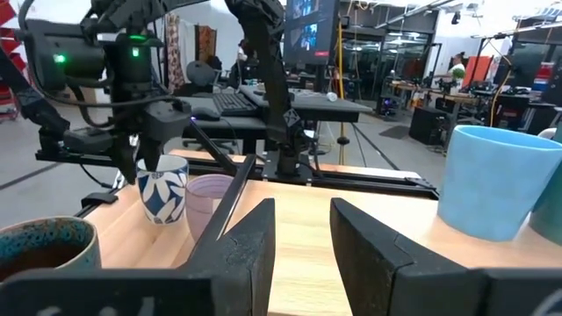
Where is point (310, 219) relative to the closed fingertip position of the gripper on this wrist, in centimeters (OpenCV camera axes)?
(2.1, 4.2, 17.8)

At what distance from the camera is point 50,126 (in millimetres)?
668

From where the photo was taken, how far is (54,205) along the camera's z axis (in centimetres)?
197.4

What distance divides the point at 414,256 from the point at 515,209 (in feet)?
0.924

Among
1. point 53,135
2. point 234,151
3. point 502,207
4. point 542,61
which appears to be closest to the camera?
point 502,207

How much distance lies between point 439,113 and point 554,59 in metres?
1.447

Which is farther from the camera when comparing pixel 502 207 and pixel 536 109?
pixel 536 109

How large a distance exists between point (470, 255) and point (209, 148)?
578mm

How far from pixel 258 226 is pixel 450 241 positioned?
26.4 centimetres

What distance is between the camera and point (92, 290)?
34mm

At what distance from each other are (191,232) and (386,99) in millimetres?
5213

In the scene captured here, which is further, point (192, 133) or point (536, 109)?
point (536, 109)

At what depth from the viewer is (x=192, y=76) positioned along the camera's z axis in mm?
3441

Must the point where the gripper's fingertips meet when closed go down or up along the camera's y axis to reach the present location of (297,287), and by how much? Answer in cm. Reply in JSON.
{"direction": "down", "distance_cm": 7.1}

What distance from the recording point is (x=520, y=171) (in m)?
0.251

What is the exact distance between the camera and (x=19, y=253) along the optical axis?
11.29 inches

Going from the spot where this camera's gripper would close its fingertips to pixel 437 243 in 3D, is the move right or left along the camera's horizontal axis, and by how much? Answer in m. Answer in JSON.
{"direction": "right", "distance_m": 0.140}

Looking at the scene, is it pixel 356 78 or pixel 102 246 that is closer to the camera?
pixel 102 246

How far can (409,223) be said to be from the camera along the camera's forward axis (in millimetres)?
298

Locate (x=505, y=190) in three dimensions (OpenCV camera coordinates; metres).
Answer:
(0.210, 0.028, 0.260)

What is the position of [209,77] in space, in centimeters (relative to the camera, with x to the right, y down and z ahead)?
(-84.2, -99.7, 344.5)

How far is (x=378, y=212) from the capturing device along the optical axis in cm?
31.5

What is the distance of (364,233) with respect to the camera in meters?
0.074

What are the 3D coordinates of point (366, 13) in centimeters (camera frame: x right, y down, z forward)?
(152.7, -253.9, 489.7)

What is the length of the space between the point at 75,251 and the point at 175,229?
0.198 meters

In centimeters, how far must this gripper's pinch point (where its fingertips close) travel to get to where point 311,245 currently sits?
15.0

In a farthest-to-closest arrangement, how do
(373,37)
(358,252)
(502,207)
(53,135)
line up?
(373,37) > (53,135) > (502,207) > (358,252)
